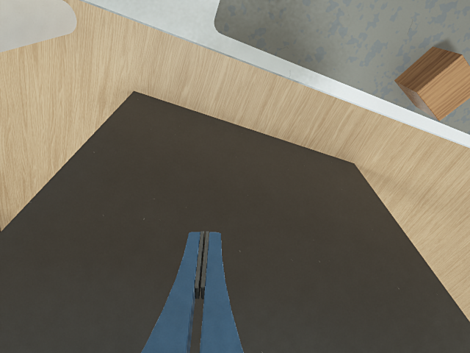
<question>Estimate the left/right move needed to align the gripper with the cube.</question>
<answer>201 mm to the right</answer>
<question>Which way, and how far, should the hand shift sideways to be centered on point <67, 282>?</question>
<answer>193 mm to the left</answer>
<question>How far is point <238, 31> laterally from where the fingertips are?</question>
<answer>22 mm to the right</answer>
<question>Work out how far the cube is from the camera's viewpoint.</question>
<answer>256 mm</answer>
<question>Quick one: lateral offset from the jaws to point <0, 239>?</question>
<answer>290 mm to the left</answer>
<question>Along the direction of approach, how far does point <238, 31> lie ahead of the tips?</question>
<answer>196 mm</answer>
